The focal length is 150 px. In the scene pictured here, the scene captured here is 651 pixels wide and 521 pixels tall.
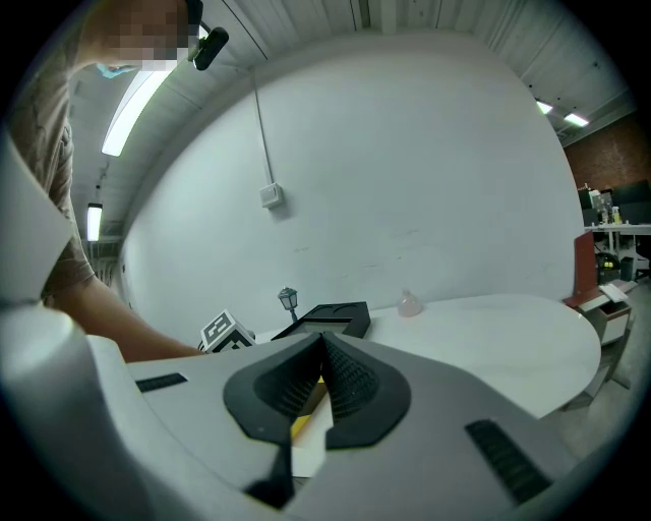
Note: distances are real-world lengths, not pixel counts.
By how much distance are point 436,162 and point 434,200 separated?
0.172 m

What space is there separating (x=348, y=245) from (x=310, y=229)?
6.72 inches

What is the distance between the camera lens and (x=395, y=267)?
1.853ft

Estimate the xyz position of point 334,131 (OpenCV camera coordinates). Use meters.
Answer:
(0.029, -0.564, 0.572)

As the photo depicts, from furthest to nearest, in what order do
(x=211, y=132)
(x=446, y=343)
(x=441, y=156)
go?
(x=211, y=132) > (x=441, y=156) > (x=446, y=343)

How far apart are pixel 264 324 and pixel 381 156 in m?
0.948

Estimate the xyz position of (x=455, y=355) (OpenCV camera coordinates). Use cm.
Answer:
(26.4, 20.2, 23.2)

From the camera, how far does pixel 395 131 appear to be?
1.686 ft

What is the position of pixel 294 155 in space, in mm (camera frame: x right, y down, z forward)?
(-152, -474, 623)

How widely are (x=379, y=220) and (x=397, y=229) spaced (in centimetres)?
7.5

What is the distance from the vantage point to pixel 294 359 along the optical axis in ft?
0.242

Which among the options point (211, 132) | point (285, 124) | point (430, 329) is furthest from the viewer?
point (211, 132)

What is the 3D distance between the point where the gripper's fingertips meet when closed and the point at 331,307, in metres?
0.455

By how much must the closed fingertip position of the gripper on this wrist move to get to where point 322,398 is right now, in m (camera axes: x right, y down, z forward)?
(-0.002, 0.221, 0.132)

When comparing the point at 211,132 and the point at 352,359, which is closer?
the point at 352,359

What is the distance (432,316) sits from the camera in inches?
15.92

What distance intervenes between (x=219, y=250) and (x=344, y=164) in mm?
788

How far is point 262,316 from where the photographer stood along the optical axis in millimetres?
724

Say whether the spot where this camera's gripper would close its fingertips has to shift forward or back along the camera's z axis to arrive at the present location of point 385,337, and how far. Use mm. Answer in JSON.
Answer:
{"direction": "forward", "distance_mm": 288}

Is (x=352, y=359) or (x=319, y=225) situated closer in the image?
(x=352, y=359)

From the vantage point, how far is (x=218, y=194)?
0.744m

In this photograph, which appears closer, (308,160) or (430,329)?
(430,329)

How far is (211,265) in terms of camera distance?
0.791 meters

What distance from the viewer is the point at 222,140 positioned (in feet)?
2.375

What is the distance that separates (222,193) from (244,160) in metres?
0.227

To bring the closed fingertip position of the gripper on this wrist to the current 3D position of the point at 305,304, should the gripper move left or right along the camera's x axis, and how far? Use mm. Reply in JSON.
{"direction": "left", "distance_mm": 90}

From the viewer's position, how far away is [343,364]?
7.7 centimetres
